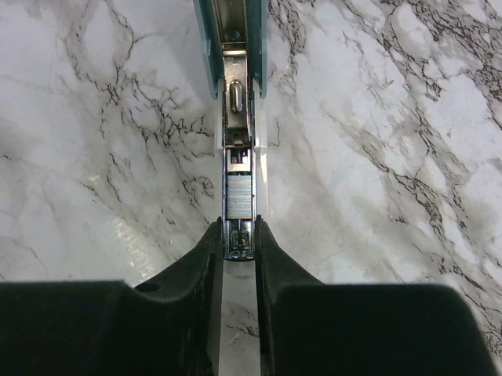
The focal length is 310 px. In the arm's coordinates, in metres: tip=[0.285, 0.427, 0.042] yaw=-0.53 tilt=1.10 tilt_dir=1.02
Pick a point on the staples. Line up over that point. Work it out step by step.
Staples: at (239, 197)
Going straight down, the gripper lands at: (240, 231)
Error right in the picture ≈ -0.001 m
Error up in the picture ≈ 0.017 m
Picture right, in the arm's axes = (cos(yaw), sin(yaw)) = (cos(-0.53), sin(-0.53)) = (0.863, -0.506)
Picture up, in the arm's axes = (-sin(yaw), cos(yaw)) = (0.506, 0.863)
Move = error right × picture right + error up × picture up = -0.001 × (0.863, -0.506) + 0.017 × (0.506, 0.863) = (0.008, 0.015) m
New position = tip + move = (0.285, 0.427) + (0.008, 0.015) = (0.293, 0.442) m
Distance to move = √(0.008² + 0.015²) = 0.017 m
Already lined up (within 0.02 m)? 0.017 < 0.02, so yes
